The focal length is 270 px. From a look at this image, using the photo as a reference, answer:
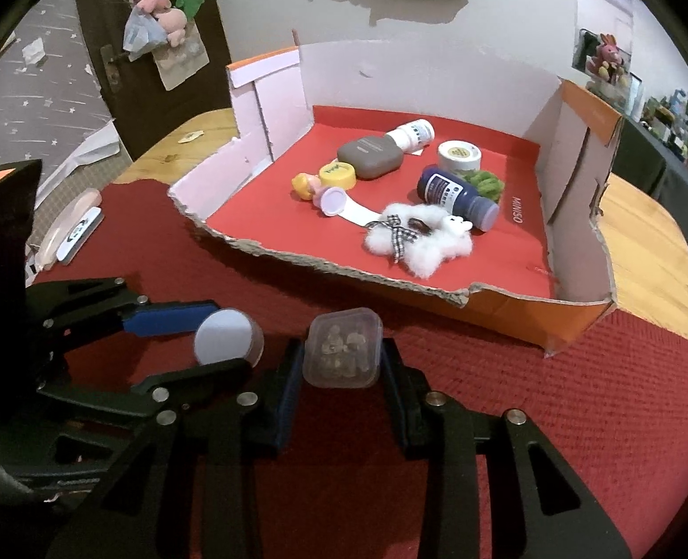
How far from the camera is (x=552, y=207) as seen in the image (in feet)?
0.56

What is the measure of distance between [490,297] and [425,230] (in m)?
0.08

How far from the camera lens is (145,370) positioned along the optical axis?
5.49 inches

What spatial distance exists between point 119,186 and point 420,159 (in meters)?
0.45

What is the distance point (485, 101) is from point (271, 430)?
0.961ft

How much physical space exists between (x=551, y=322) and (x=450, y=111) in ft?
0.74

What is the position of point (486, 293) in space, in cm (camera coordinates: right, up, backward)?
(5.1, -0.5, -8.8)

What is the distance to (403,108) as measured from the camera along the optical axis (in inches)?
9.51

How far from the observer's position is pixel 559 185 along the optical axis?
161 mm

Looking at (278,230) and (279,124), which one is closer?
(278,230)

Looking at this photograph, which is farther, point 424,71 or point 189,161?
point 189,161

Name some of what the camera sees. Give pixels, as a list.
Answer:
- small clear plastic container (344,347)

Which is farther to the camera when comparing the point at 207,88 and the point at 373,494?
the point at 207,88

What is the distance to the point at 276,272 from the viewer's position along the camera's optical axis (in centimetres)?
17.4

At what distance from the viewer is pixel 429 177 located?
0.17 m

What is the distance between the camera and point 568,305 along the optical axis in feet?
0.26

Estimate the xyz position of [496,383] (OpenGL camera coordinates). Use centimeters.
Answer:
(7.9, -5.3, -11.8)

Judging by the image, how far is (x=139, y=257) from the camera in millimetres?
204
